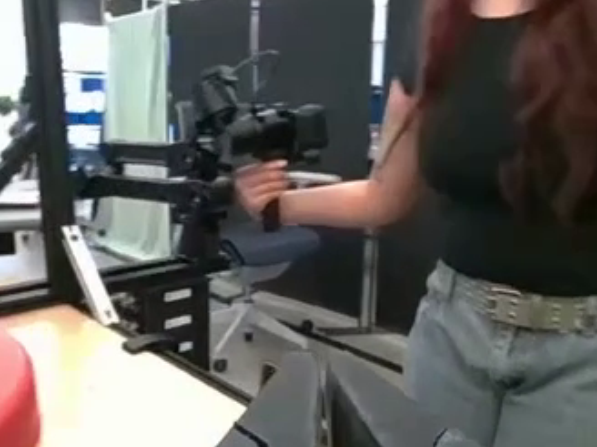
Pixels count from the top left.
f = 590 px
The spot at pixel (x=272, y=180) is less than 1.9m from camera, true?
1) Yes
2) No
1) Yes

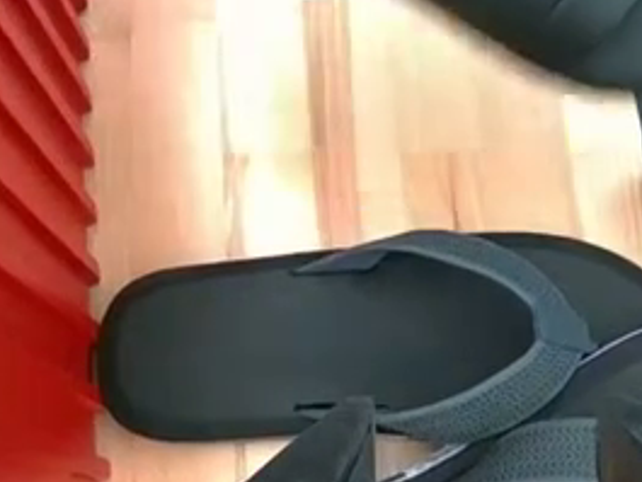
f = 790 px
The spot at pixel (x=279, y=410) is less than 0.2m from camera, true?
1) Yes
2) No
2) No

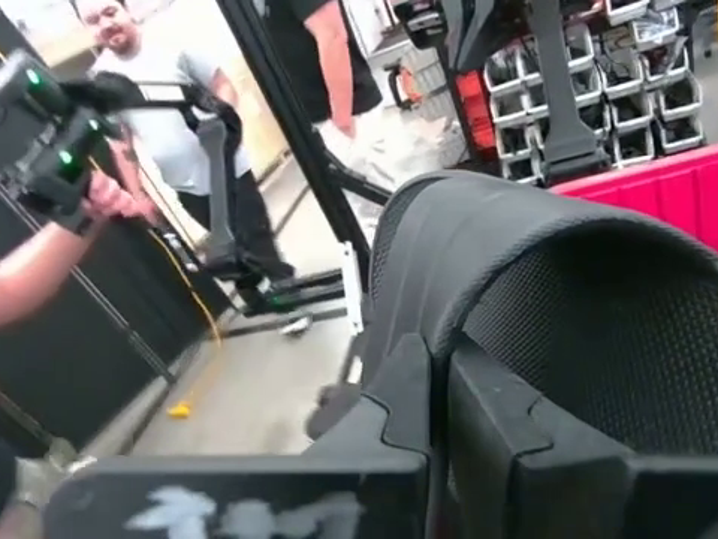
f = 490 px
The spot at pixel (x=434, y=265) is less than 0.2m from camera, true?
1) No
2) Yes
2) Yes

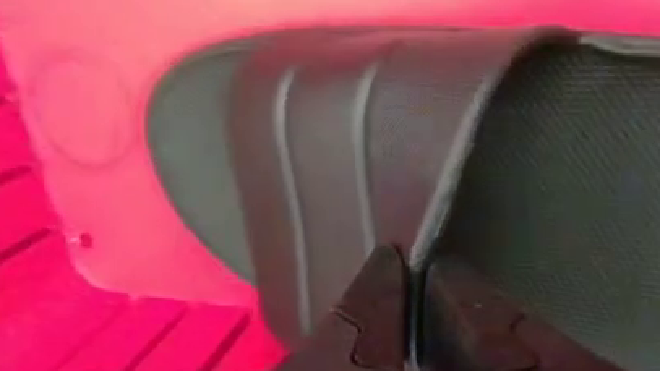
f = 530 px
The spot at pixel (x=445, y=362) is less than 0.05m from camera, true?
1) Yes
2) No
2) No

